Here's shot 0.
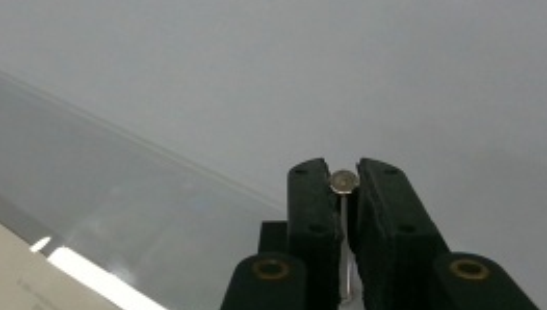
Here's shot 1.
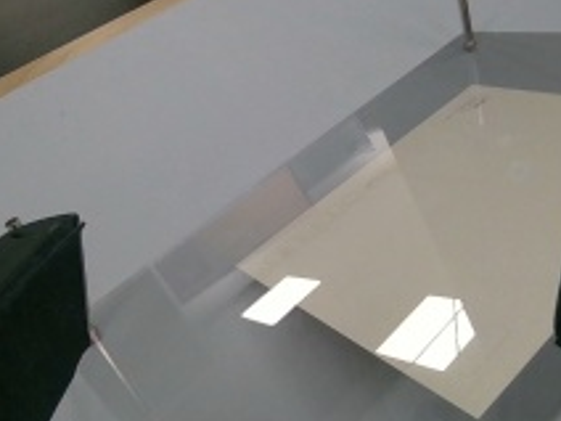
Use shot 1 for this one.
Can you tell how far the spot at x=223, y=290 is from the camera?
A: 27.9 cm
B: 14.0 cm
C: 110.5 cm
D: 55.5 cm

A

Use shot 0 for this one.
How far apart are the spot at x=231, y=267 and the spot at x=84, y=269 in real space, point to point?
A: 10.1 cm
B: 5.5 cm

B

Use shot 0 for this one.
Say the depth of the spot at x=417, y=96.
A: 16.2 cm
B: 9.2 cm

A

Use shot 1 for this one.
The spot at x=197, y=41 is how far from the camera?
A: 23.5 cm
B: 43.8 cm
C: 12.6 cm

B

